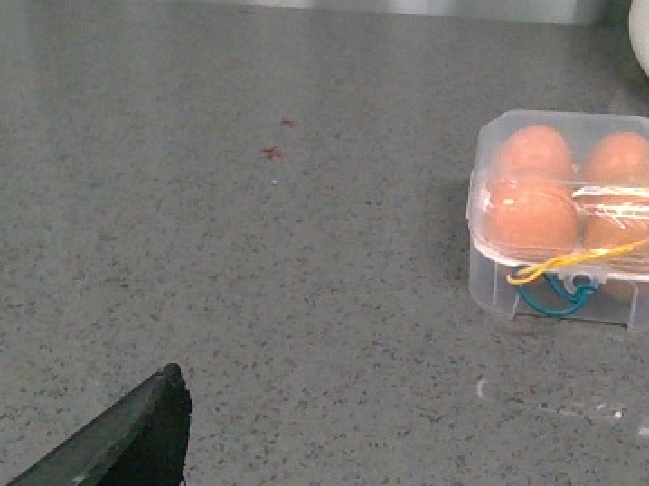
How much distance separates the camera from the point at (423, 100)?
About 54.2 cm from the camera.

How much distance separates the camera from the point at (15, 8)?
About 74.8 cm from the camera.

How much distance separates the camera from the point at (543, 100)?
About 54.2 cm from the camera.

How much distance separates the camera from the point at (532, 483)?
About 24.6 cm from the camera.

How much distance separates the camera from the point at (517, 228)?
About 30.2 cm from the camera.

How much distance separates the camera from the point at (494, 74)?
About 59.0 cm from the camera.

